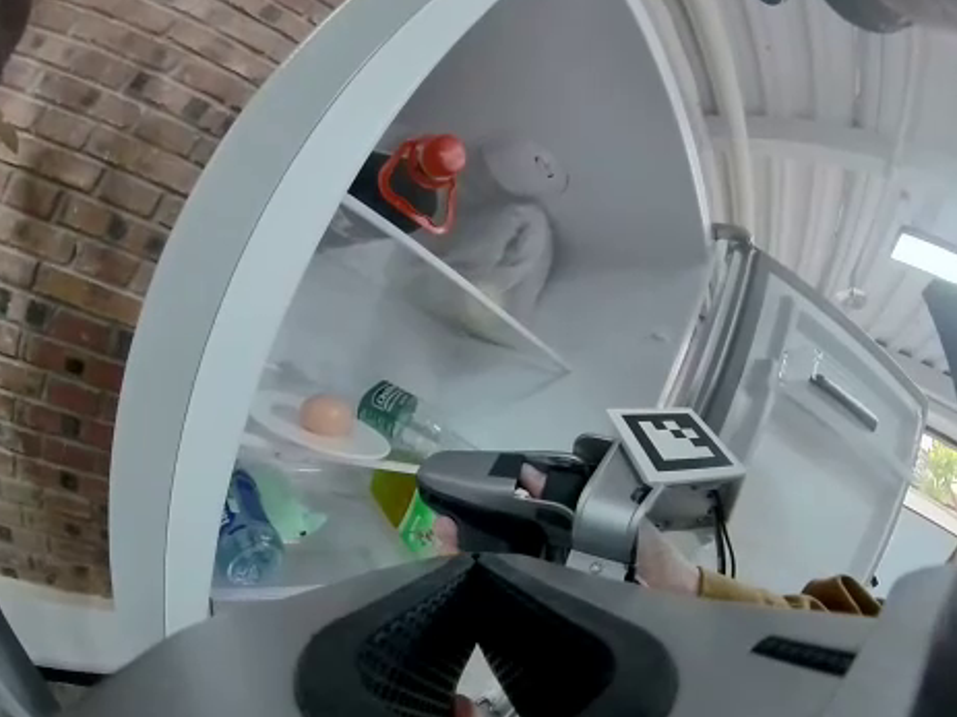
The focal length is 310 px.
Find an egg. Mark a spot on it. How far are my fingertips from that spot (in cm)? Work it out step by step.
Where the fingertips would meet: pixel (500, 545), depth ~ 11.0 cm
Egg: pixel (325, 418), depth ~ 28.0 cm
Ahead = object depth - fingertip depth = 28.0 - 11.0 = 17.0 cm
Right of the fingertips ~ -15.4 cm
Down from the fingertips ~ -3.8 cm
Straight-line distance = sqrt(ahead**2 + right**2 + down**2) = sqrt(17.0**2 + (-15.4)**2 + (-3.8)**2) = 23.3 cm
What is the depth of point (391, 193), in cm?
17.5
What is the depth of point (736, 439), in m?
0.32
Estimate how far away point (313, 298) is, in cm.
45.4
